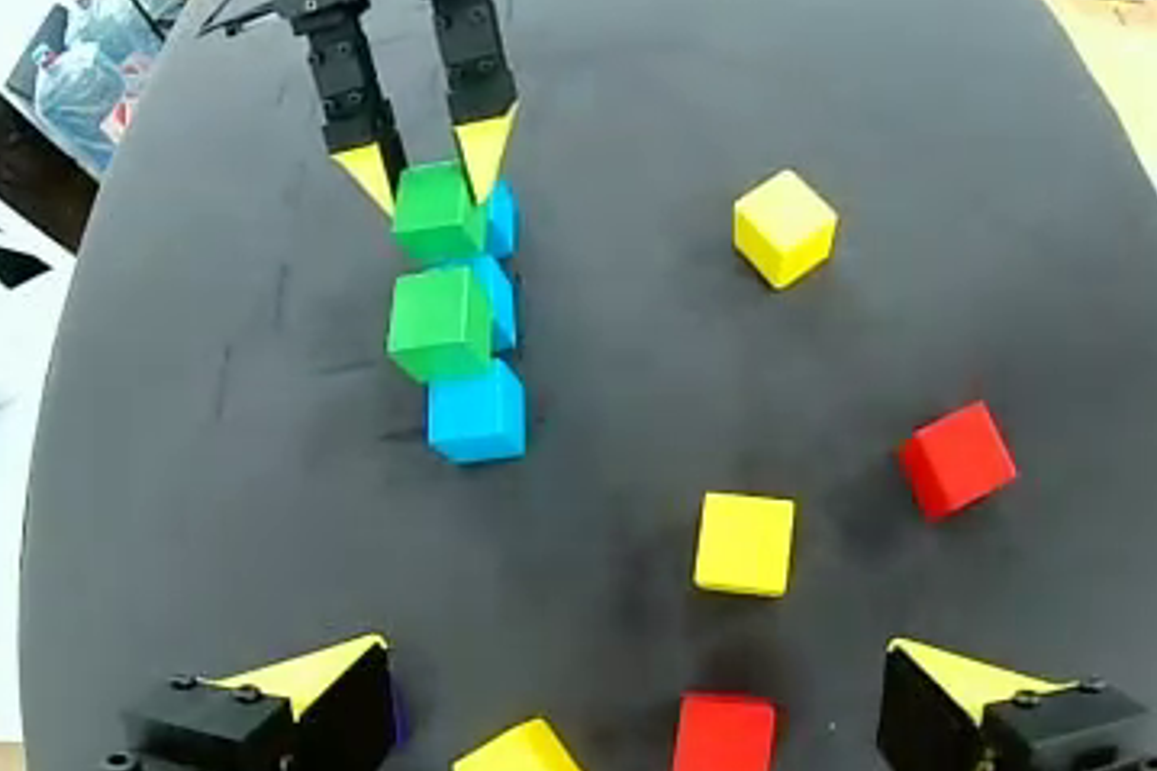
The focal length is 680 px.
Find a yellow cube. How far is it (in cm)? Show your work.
Position in the image: (784, 227)
Edge pixels: (753, 192), (817, 265)
Size in the image = √((817 − 753)² + (265 − 192)²) = 97 px
Actual size ≈ 3.9 cm
Depth = focal length × actual size ÷ size in the image = 680 × 3.9 ÷ 97 = 27.3 cm
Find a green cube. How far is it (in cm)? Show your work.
Position in the image: (443, 320)
Edge pixels: (439, 269), (439, 379)
Size in the image = 379 − 269 = 110 px
Actual size ≈ 3.9 cm
Depth = focal length × actual size ÷ size in the image = 680 × 3.9 ÷ 110 = 24.1 cm
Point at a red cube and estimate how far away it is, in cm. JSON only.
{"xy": [726, 727], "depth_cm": 19.6}
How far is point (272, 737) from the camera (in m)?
0.067
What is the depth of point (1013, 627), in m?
0.217
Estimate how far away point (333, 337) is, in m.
0.301
